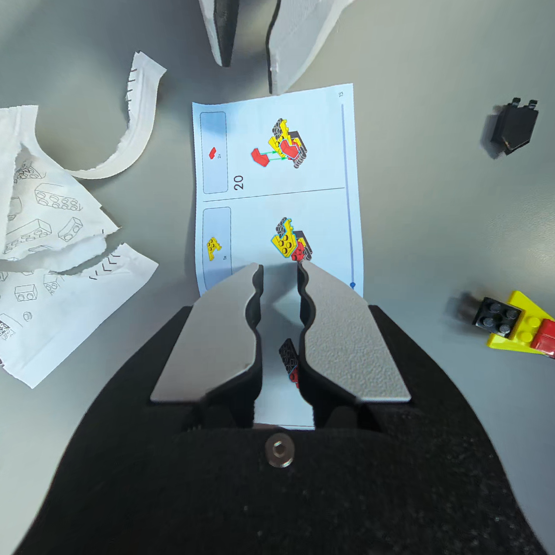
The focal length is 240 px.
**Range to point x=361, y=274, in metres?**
0.145

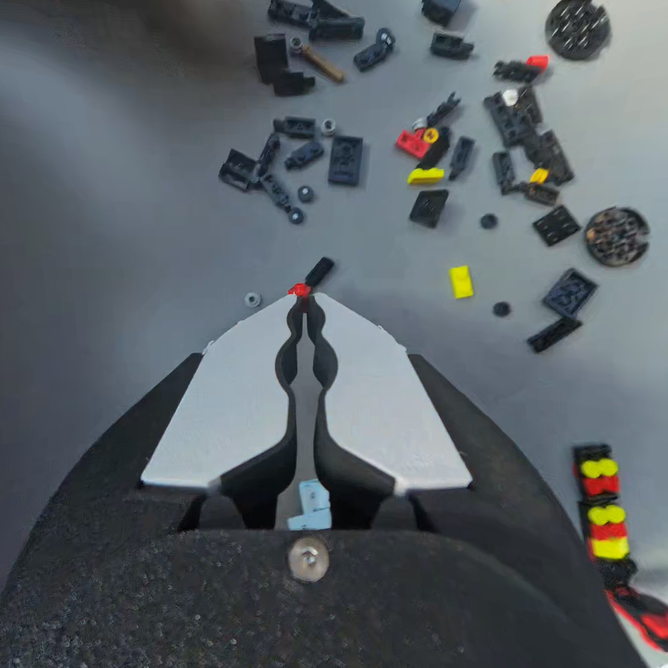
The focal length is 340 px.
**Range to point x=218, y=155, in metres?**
0.173

